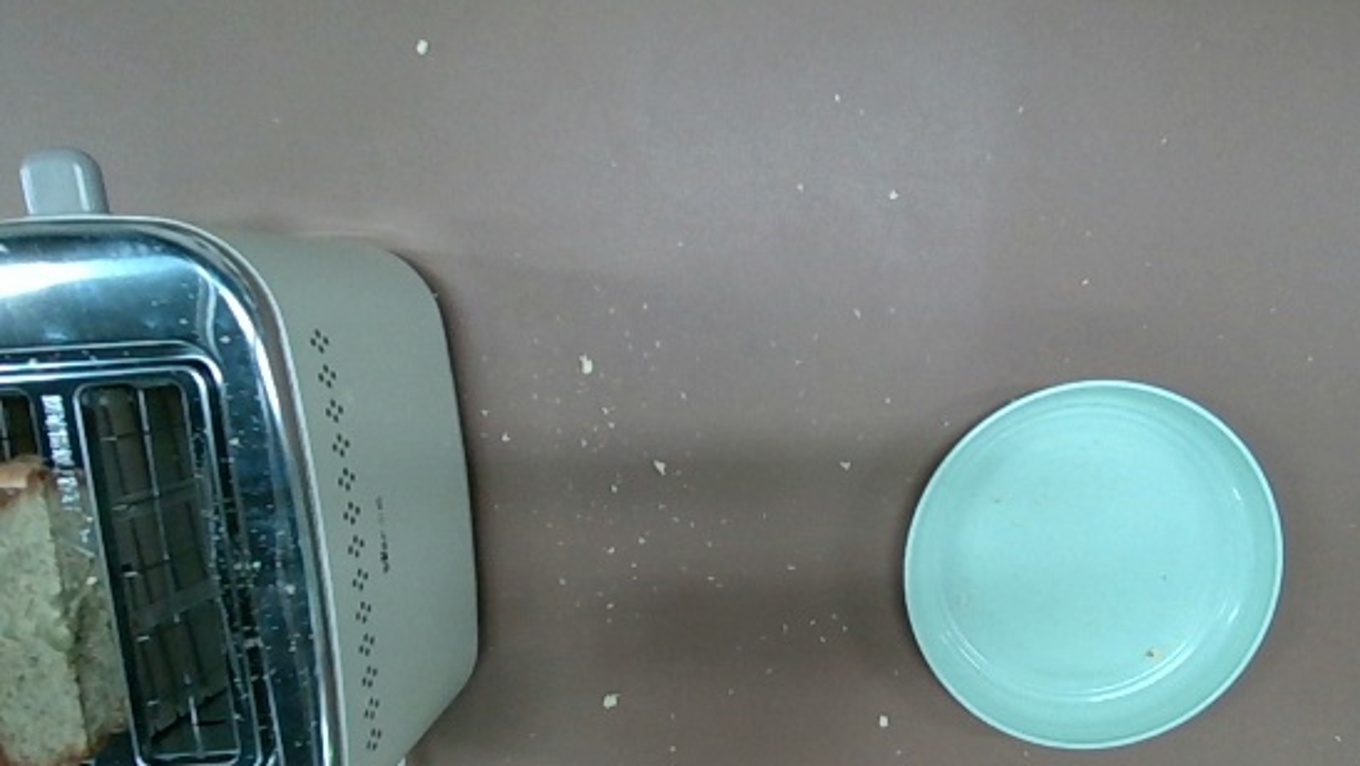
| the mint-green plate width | 199 mm |
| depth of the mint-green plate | 517 mm |
